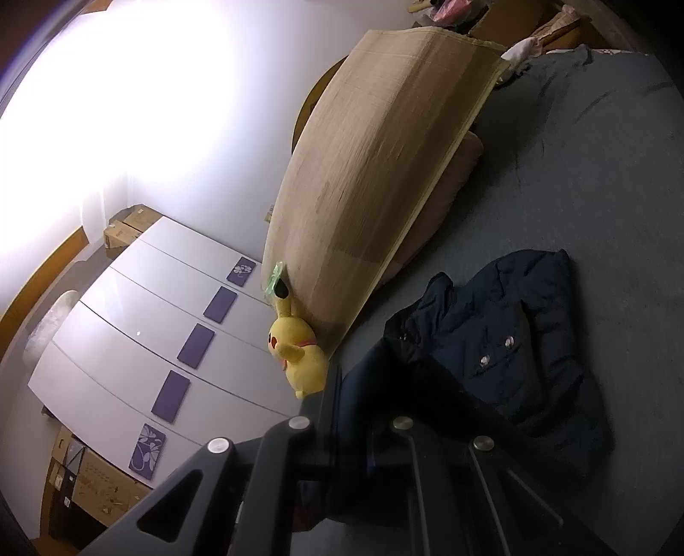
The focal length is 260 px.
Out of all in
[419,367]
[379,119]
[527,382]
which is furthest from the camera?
[379,119]

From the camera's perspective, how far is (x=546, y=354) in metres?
0.195

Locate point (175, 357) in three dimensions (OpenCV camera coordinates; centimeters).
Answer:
(-107.5, 35.7, 137.9)

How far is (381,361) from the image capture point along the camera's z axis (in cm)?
10.3

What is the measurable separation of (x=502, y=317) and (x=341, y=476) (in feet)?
0.902

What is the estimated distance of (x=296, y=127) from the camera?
4.438ft

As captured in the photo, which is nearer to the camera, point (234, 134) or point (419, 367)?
point (419, 367)

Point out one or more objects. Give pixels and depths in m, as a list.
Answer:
- jacket (513,342): 0.239 m

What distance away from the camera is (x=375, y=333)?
69.6 cm

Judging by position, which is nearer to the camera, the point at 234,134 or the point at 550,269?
the point at 550,269

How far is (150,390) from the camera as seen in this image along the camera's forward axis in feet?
3.841

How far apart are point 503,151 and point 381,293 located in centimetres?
54.1

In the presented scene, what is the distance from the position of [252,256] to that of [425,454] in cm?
232.5

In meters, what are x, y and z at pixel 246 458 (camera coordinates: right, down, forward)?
(-0.032, 0.051, 0.069)

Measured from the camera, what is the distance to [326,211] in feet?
2.092

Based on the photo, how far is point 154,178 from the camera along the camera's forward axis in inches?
65.54

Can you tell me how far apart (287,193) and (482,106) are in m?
0.647

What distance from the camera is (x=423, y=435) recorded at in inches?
2.91
